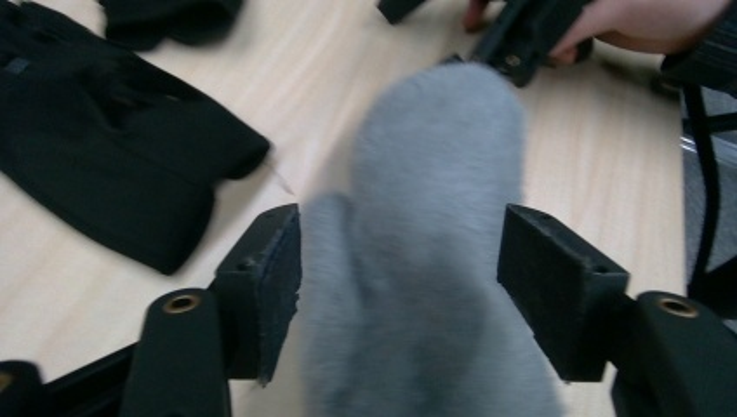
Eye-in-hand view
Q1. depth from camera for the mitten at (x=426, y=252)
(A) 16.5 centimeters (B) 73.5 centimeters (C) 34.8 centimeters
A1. (A)

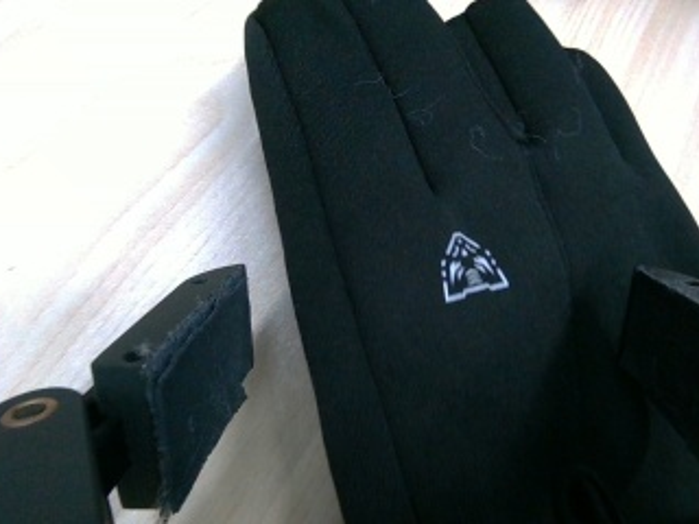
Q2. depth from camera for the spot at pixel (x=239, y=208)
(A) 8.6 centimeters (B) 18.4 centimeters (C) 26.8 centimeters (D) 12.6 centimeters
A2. (D)

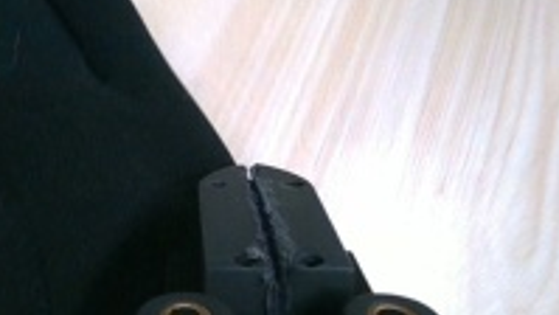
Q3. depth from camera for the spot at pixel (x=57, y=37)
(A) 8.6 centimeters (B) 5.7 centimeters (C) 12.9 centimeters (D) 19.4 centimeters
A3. (C)

